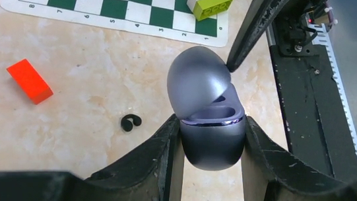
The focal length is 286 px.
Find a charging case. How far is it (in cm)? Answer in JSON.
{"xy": [211, 141], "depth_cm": 10.8}
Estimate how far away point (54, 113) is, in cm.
36.2
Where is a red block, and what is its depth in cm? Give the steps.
Location: (29, 80)
Edge pixels: (15, 63), (44, 99)
Apparent span = √((44 - 15)² + (99 - 63)²) = 46 px
Actual span ≈ 5.6 cm
Distance = focal length × actual span / apparent span = 286 × 5.6 / 46 = 34.8 cm
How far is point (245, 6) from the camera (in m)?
0.52
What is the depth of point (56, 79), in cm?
37.9
